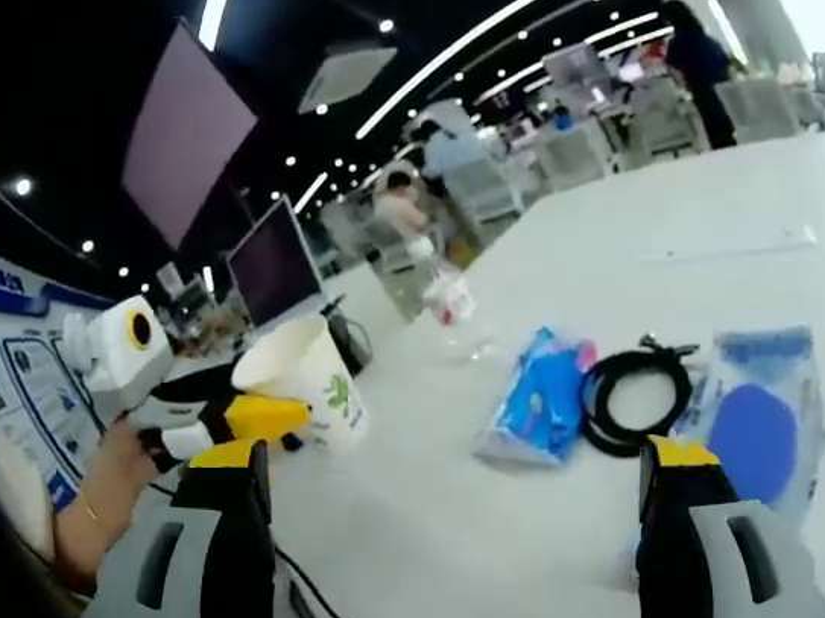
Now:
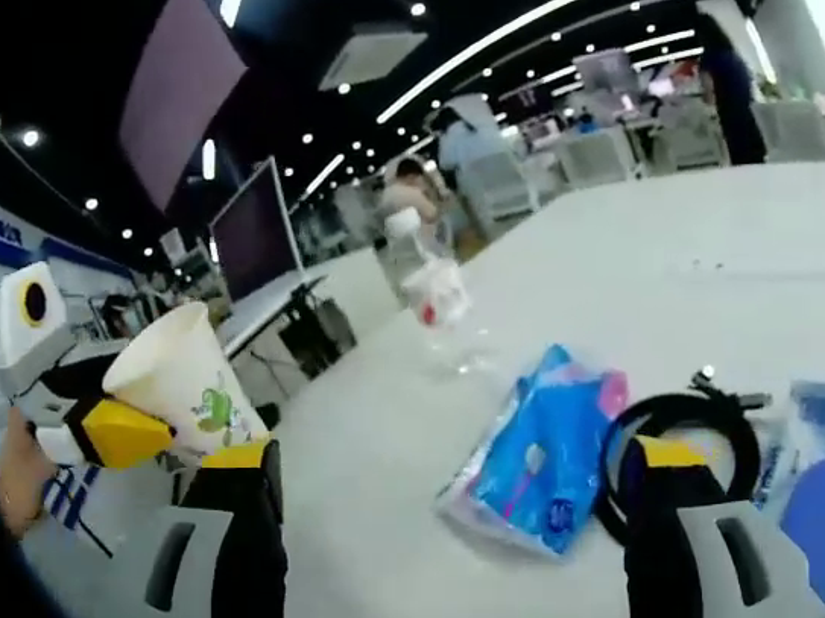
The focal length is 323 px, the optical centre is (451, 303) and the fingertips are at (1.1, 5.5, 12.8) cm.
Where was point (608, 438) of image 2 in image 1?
[583, 384]
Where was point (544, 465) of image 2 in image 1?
[543, 406]
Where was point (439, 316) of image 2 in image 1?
[455, 317]
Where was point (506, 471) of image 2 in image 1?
[519, 411]
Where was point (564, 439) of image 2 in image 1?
[554, 388]
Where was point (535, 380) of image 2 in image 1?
[530, 354]
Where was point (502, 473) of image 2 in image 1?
[517, 412]
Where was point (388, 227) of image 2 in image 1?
[411, 256]
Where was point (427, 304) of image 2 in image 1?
[445, 309]
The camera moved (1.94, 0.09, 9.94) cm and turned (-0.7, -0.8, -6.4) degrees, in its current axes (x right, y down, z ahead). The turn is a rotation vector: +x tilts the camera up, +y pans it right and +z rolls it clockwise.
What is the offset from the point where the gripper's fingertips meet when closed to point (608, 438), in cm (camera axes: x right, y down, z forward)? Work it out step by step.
Same point in image 1: (583, 384)
Lens distortion: too large to triangulate
Estimated depth ≈ 15.9 cm
Right of the camera ≈ 9.1 cm
Down from the camera ≈ 7.8 cm
Offset = (right, down, depth) − fingertips = (9.1, 7.8, 15.9) − (1.1, 5.5, 12.8) = (8.0, 2.3, 3.1) cm
Between the fingers? no
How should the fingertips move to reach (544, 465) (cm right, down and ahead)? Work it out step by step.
Same point in image 1: (543, 406)
Lens distortion: too large to triangulate
Estimated depth ≈ 16.3 cm
Right of the camera ≈ 5.3 cm
Down from the camera ≈ 9.3 cm
Offset = (right, down, depth) − fingertips = (5.3, 9.3, 16.3) − (1.1, 5.5, 12.8) = (4.2, 3.8, 3.5) cm
Between the fingers? no
